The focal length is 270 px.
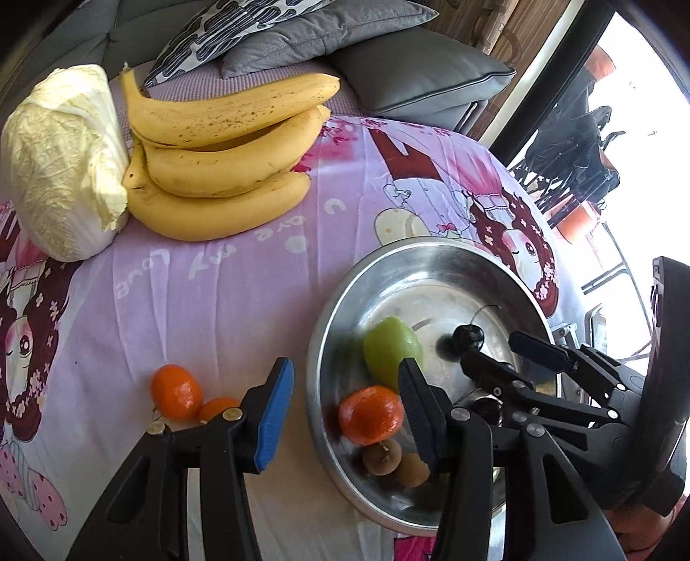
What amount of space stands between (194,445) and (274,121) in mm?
215

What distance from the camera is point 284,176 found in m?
0.212

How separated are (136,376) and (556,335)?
0.414 m

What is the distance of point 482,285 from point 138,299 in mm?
296

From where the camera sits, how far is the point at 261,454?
0.223 feet

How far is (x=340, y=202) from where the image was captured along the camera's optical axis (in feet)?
0.795

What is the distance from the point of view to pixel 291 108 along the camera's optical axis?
16.7 cm

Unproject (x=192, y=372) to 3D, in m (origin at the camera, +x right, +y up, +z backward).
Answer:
(-0.101, -0.051, -0.151)

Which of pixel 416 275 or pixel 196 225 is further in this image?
pixel 416 275

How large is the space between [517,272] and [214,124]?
32.9 centimetres

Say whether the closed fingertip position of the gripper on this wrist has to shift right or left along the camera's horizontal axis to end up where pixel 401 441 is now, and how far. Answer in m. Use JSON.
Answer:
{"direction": "right", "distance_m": 0.041}

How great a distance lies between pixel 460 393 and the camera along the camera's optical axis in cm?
19.2

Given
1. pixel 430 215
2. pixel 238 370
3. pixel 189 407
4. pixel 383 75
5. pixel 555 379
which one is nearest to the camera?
pixel 189 407

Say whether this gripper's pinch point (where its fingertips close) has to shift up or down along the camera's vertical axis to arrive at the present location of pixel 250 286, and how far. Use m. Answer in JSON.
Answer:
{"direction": "up", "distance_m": 0.042}

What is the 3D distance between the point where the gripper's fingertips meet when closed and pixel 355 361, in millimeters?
51

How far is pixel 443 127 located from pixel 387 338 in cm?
47.1

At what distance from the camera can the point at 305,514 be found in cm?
12.7

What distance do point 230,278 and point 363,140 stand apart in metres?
0.250

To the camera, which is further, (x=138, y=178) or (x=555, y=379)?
(x=555, y=379)

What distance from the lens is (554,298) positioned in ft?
0.873

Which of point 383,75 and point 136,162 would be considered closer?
point 136,162

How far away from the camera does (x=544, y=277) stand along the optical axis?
27.2 cm

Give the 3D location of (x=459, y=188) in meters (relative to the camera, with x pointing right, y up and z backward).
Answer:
(0.153, 0.143, -0.305)

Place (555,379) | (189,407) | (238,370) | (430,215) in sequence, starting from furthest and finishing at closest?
(430,215) → (555,379) → (238,370) → (189,407)

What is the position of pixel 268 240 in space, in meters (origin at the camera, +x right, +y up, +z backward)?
(-0.062, 0.046, -0.207)

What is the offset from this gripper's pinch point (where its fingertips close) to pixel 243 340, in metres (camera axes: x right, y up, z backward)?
(-0.068, 0.005, -0.039)

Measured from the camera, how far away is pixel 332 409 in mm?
150
